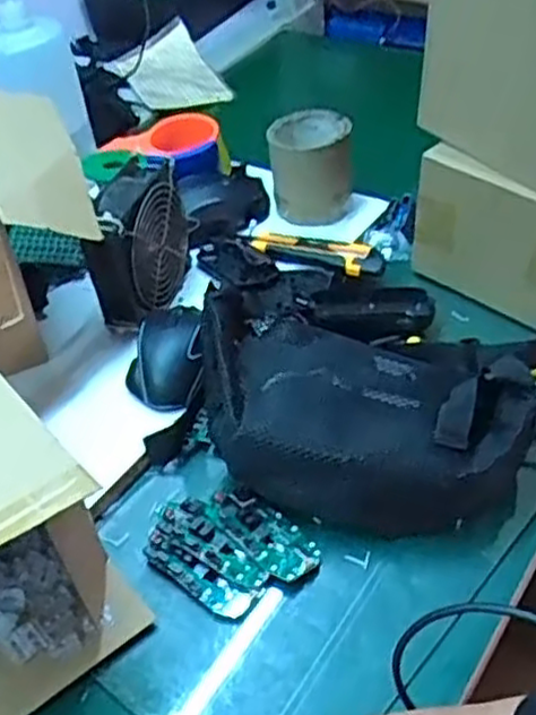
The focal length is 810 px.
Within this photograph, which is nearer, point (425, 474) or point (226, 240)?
point (425, 474)

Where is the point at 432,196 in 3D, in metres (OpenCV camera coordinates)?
(0.143, -0.139, 0.717)

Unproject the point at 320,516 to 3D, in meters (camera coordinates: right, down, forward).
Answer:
(0.038, 0.115, 0.578)

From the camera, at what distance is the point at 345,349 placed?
642 mm

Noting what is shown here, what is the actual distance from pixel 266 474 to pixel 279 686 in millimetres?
145

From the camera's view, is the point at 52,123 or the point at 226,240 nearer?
the point at 52,123

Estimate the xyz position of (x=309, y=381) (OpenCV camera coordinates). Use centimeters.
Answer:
(3.1, 1.8, 59.9)

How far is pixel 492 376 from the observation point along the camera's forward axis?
592 millimetres

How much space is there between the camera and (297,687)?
502 mm

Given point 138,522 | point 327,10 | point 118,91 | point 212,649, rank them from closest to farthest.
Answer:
point 212,649 → point 138,522 → point 118,91 → point 327,10

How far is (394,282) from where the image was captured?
761mm

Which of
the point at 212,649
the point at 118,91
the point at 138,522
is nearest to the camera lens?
the point at 212,649

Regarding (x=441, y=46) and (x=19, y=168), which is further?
(x=19, y=168)

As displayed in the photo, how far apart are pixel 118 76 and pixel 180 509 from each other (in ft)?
2.716

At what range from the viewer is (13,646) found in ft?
1.684

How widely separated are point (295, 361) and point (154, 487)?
148 millimetres

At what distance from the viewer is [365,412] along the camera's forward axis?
586mm

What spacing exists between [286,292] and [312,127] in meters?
0.206

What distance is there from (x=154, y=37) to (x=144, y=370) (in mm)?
747

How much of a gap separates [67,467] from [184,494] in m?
0.164

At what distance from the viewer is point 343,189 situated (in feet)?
2.762

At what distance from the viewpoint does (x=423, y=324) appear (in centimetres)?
70.7

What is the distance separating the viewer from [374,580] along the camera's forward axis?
547 mm
